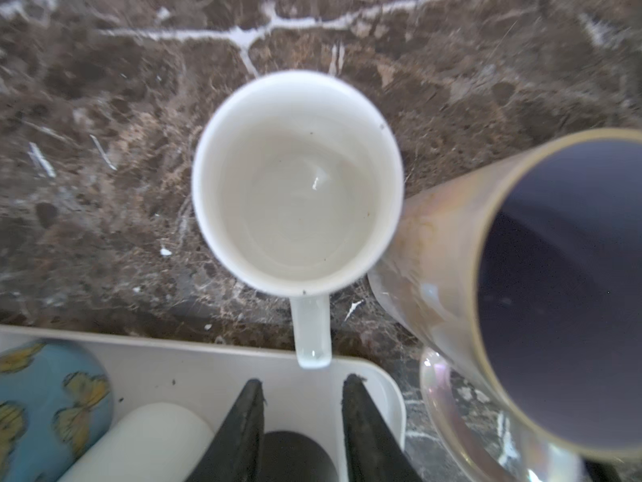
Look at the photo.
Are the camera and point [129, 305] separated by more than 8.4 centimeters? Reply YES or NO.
YES
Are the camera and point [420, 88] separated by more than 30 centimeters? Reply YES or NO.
NO
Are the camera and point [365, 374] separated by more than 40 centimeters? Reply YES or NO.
NO
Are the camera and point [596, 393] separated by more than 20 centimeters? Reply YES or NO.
NO
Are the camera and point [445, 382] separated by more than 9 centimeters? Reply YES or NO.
YES
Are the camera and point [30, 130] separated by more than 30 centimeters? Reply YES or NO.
NO
